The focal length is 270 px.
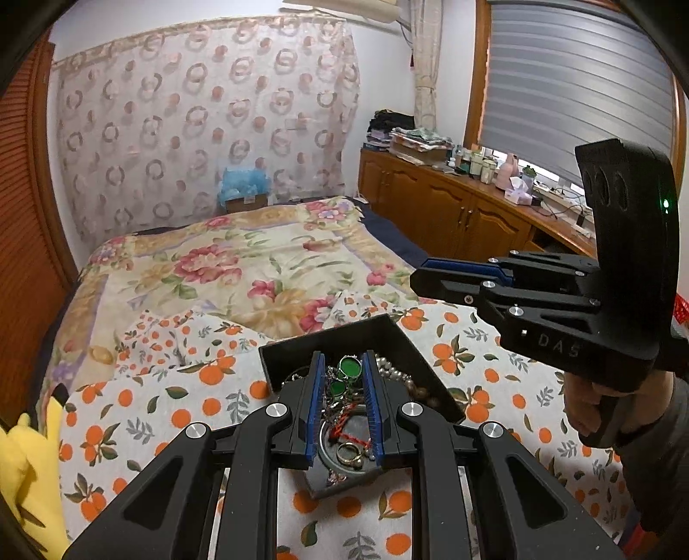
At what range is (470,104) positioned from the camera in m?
1.370

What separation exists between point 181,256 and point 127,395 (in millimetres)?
889

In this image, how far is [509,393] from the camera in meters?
0.249

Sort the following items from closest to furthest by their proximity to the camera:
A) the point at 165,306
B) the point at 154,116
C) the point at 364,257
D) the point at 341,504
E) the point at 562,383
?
the point at 341,504 < the point at 562,383 < the point at 165,306 < the point at 364,257 < the point at 154,116

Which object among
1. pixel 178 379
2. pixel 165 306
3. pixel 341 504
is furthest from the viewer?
pixel 165 306

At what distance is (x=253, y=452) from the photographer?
0.197 feet

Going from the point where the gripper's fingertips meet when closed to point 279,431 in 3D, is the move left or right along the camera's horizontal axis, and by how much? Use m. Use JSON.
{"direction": "left", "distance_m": 0.020}

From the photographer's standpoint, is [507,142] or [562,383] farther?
[507,142]

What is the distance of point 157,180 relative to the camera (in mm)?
1364

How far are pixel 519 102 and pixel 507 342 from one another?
1.927 meters

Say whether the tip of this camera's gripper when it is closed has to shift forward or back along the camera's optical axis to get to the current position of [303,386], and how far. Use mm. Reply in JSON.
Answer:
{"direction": "back", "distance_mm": 35}

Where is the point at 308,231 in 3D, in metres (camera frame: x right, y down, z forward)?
(-0.162, -0.274, 1.141)

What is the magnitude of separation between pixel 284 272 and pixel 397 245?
504 mm

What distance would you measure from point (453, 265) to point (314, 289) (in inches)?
26.86

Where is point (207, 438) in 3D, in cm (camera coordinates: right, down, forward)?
(-4.1, 4.3, 6.2)

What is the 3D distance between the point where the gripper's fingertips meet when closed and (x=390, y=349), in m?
0.134

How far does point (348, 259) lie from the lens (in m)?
0.976

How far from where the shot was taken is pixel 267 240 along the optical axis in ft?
3.439

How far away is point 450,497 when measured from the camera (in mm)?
44

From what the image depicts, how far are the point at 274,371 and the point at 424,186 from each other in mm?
1614

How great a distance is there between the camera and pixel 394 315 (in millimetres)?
332

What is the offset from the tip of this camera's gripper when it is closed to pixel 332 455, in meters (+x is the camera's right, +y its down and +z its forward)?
(-0.010, 0.100, 0.060)

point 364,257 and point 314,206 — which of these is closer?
point 364,257

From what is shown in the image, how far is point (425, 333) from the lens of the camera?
0.314 m

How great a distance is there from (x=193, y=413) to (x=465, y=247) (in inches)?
58.41

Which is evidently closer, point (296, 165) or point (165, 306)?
point (165, 306)

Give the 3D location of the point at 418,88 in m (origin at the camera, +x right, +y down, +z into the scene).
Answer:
(0.568, -1.571, 1.529)
